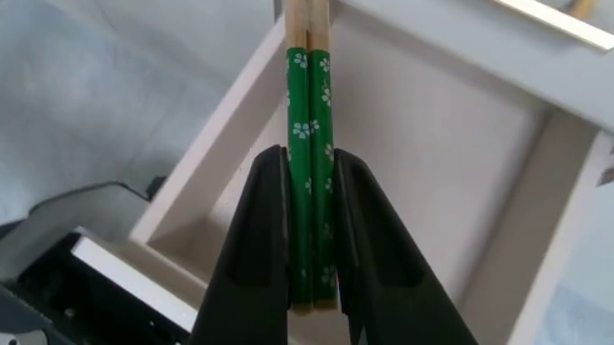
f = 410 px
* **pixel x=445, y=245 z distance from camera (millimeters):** 554
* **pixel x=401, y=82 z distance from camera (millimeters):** 586
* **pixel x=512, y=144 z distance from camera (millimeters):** 580
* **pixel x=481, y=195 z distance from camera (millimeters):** 570
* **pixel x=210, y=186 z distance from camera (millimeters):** 485
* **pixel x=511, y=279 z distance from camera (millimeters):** 434
